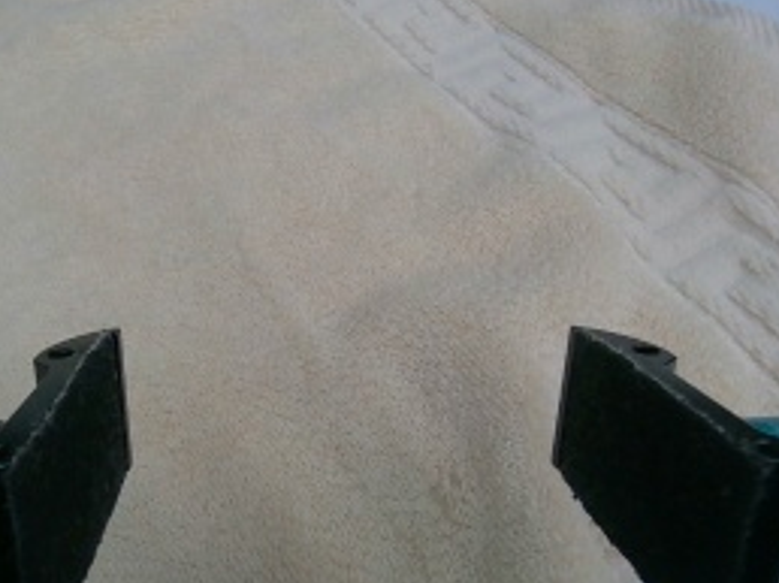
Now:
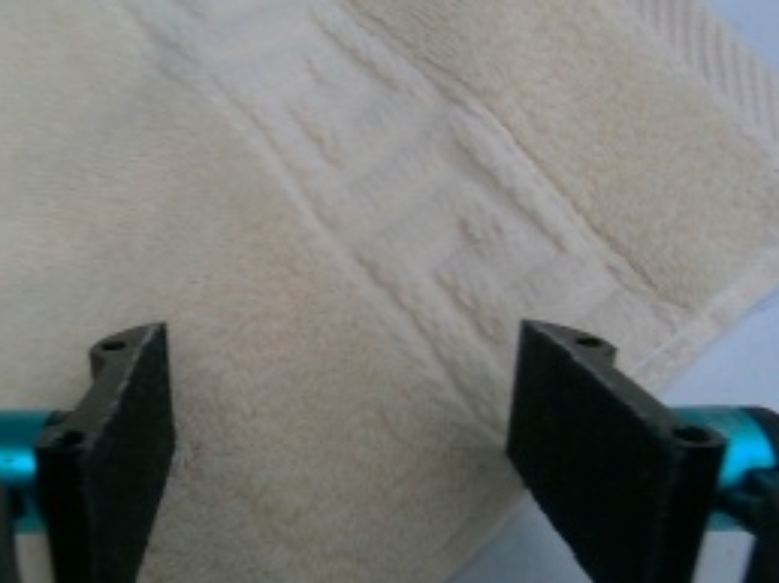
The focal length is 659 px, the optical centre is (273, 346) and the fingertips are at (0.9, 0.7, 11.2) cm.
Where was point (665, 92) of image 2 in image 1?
out of view
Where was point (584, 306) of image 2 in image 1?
out of view
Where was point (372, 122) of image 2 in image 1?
[665, 192]
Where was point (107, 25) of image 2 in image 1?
[460, 118]
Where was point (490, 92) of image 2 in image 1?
[760, 175]
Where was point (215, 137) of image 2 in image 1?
[565, 190]
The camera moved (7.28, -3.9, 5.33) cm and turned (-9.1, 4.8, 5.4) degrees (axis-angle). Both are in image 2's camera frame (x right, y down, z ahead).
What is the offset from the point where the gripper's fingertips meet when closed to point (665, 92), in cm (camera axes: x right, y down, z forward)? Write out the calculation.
In image 1: out of view, so can't triangulate
Depth ≈ 13.8 cm
Right of the camera = (x − centre x) × depth / focal length = (665 − 273) × 13.8 / 659 = 8.2 cm
Down from the camera = (y − centre y) × depth / focal length = (92 − 346) × 13.8 / 659 = -5.3 cm
From the fingertips = (right, down, depth) − fingertips = (8.2, -5.3, 13.8) − (0.9, 0.7, 11.2) = (7.3, -6.0, 2.6) cm
Between the fingers? no
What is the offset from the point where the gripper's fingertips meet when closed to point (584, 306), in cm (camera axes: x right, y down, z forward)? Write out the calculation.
In image 1: out of view, so can't triangulate
Depth ≈ 11.9 cm
Right of the camera = (x − centre x) × depth / focal length = (584 − 273) × 11.9 / 659 = 5.6 cm
Down from the camera = (y − centre y) × depth / focal length = (306 − 346) × 11.9 / 659 = -0.7 cm
From the fingertips = (right, down, depth) − fingertips = (5.6, -0.7, 11.9) − (0.9, 0.7, 11.2) = (4.7, -1.4, 0.7) cm
Between the fingers? maybe
